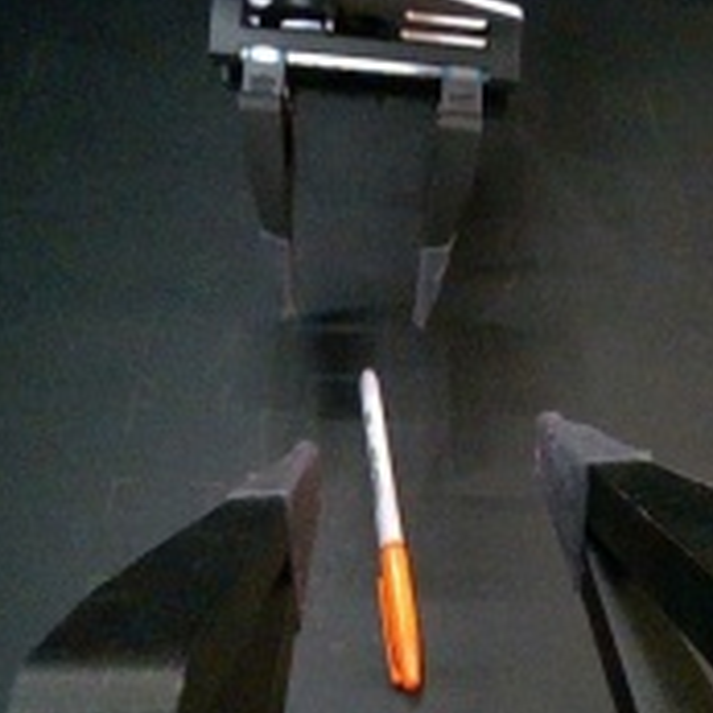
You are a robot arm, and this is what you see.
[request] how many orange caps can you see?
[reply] there's just one.
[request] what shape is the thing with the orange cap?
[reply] it's long and thin, like a slim cylinder.
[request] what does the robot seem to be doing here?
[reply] picking up a marker
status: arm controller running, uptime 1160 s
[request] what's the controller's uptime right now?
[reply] 1160 s
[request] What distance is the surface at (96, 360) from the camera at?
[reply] 38.9 centimeters.
